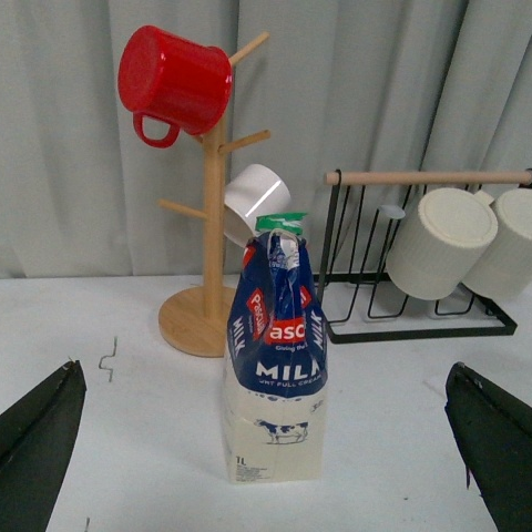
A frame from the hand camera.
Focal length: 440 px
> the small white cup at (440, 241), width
~7.3 centimeters
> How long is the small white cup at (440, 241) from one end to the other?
~12.2 centimeters
